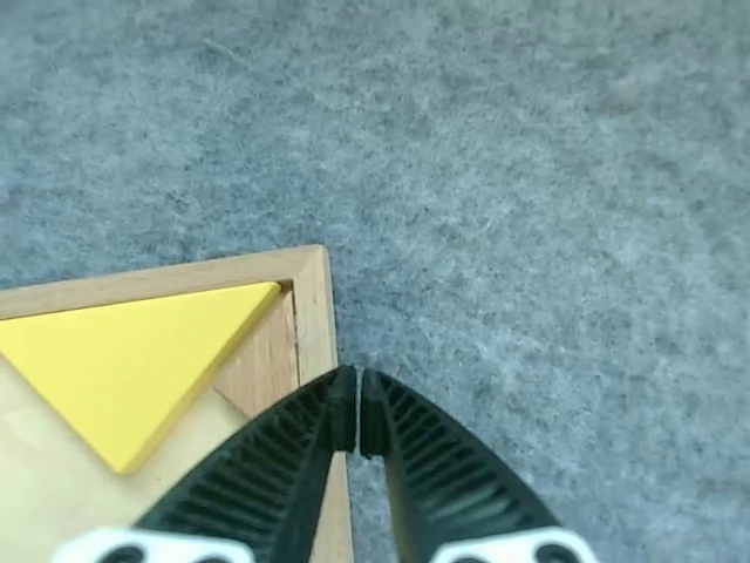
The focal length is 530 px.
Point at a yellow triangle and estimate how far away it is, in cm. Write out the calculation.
Location: (121, 368)
Opposite edges: (137, 302), (157, 443)
Size in pixels = sqrt((157 - 137)^2 + (443 - 302)^2) = 142 px
Real size: about 4.1 cm
Depth = focal length * real size / size in pixels = 530 * 4.1 / 142 = 15.3 cm
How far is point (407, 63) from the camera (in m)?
0.171
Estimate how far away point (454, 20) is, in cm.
17.2
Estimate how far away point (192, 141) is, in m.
0.175
